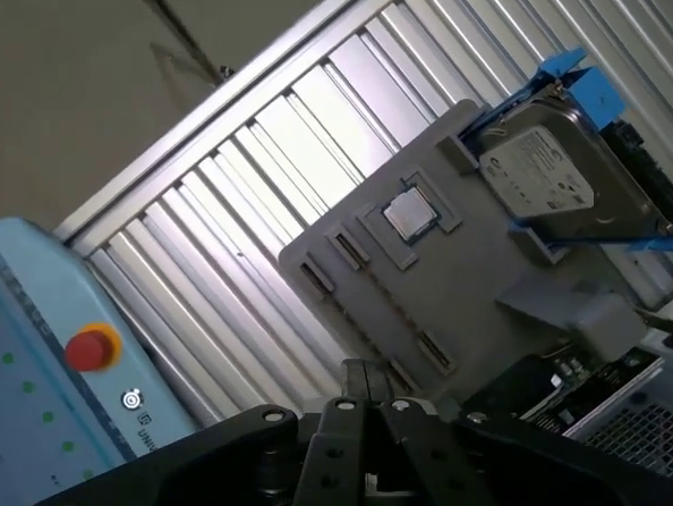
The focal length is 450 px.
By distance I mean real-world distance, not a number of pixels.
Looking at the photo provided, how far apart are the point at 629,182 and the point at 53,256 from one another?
1.253 feet

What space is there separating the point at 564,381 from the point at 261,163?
0.917ft

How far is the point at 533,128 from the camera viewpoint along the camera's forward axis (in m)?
0.26

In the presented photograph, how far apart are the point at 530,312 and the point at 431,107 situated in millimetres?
182

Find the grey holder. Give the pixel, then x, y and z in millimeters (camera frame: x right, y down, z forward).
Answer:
(468, 280), at (109, 23, 370)

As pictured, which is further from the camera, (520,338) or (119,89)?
(119,89)

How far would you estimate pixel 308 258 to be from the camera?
1.153ft

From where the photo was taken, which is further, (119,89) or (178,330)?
(119,89)

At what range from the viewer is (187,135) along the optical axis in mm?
365

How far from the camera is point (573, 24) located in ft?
1.21

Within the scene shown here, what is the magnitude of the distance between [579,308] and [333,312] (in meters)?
0.18

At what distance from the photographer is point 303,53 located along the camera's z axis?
36.6 cm

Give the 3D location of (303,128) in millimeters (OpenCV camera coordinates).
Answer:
(-28, -102, 369)

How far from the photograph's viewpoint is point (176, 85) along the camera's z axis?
109.4 centimetres

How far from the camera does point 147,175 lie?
37.0 cm

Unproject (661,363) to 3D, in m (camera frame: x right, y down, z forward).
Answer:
(0.235, 0.080, 0.324)

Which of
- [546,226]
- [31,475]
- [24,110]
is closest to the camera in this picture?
[546,226]

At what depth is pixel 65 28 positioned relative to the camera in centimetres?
108.4
